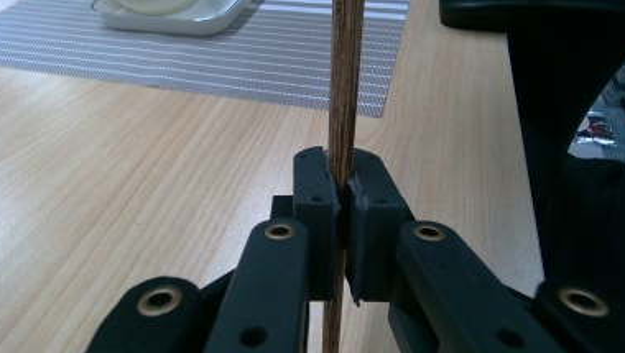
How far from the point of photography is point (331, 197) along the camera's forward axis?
8.4 cm

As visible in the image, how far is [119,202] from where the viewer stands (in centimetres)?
20.5

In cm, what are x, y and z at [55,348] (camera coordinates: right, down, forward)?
(-11.2, 7.5, 15.2)

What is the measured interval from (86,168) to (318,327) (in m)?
0.178

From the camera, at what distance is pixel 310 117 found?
249 millimetres

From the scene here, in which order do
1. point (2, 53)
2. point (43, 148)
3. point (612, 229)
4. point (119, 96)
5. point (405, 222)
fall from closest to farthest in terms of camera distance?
point (405, 222)
point (612, 229)
point (43, 148)
point (119, 96)
point (2, 53)

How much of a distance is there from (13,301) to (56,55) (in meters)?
0.253

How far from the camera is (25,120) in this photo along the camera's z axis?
0.864 feet

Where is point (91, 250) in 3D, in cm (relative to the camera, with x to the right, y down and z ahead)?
(-11.6, 3.9, 18.5)

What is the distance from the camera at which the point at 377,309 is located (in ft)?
0.518

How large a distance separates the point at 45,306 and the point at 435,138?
23.1cm

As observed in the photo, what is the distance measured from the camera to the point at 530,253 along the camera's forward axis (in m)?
0.172

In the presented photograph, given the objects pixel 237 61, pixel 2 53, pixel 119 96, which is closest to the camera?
pixel 119 96

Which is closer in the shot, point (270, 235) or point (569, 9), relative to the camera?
point (270, 235)

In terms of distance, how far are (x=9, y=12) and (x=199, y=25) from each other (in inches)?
9.90

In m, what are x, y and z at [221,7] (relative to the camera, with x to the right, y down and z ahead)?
(-0.095, -0.177, 0.375)

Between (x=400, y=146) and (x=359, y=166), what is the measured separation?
135 mm

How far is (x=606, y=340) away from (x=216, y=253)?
0.522ft

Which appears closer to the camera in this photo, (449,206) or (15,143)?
(449,206)

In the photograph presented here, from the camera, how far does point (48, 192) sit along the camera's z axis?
8.39 inches

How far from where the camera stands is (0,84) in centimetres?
29.9

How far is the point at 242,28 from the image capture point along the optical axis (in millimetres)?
343

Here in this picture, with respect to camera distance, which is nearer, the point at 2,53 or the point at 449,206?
the point at 449,206
